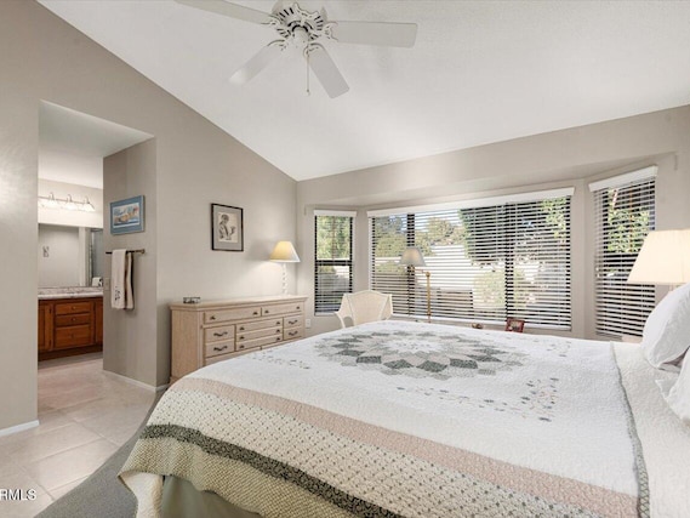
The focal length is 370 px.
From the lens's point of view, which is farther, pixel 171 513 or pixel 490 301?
pixel 490 301

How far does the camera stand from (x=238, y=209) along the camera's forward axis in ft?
14.8

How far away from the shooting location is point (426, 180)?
13.8ft

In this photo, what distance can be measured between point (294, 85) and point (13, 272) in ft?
9.14

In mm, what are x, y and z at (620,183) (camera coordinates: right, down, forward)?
(2512, -686, 3395)

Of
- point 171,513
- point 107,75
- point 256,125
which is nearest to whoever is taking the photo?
point 171,513

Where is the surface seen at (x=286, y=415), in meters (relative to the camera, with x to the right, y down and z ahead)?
(-0.20, 0.53, 1.23)

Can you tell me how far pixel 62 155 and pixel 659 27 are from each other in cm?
563

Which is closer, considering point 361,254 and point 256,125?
point 256,125

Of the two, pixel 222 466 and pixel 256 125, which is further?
pixel 256 125

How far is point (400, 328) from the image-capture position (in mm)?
2631

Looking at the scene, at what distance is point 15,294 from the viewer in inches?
110

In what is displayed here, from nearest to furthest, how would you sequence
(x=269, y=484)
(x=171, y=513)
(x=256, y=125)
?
(x=269, y=484), (x=171, y=513), (x=256, y=125)

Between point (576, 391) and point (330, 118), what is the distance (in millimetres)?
3336

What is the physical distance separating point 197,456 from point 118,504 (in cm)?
102

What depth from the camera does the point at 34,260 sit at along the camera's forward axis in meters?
2.90

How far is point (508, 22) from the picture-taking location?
2.45m

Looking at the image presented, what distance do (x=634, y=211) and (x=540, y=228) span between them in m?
0.86

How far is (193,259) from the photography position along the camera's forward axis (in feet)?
13.2

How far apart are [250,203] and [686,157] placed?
4.26 m

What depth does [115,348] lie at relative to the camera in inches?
163

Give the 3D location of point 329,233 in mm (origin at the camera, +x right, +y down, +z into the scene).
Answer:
(-235, -376, 5419)

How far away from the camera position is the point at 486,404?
46.8 inches
